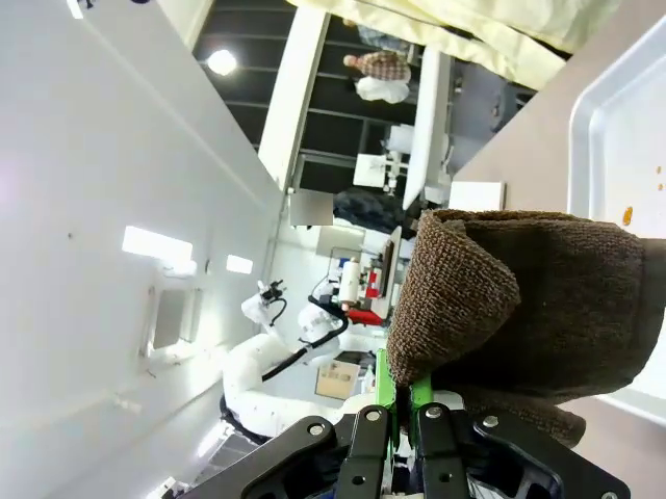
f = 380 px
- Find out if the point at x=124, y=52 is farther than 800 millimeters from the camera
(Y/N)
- Y
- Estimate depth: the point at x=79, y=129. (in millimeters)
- 1628 millimeters
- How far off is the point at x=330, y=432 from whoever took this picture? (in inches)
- 3.7 inches
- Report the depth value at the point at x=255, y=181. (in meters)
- 5.047 meters
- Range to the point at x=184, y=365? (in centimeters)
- 351.9 centimeters
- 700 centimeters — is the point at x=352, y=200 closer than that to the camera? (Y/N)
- Y
